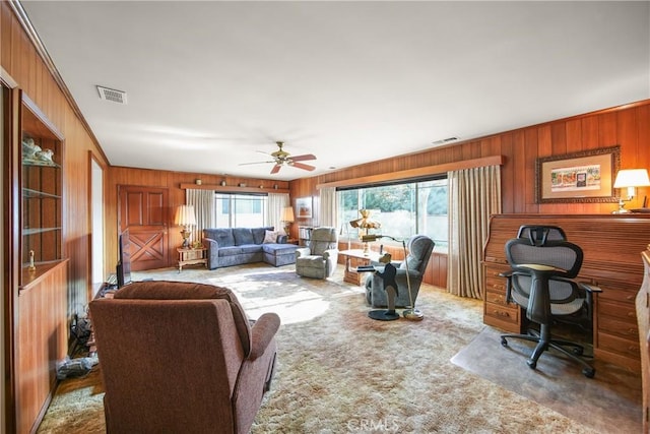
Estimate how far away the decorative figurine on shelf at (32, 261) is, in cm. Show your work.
Endpoints: (31, 249), (32, 270)
Physical size: about 13.9 cm
Size in pixels = sqrt((32 - 31)^2 + (270 - 249)^2) = 21 px
Focal length: about 260 px
Distance = focal length * physical size / size in pixels = 260 * 13.9 / 21 = 172.1 cm
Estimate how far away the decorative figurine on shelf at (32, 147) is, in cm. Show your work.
Endpoints: (29, 136), (29, 159)
Physical size: about 16.5 cm
Size in pixels = 159 - 136 = 23 px
Distance = focal length * physical size / size in pixels = 260 * 16.5 / 23 = 186.5 cm
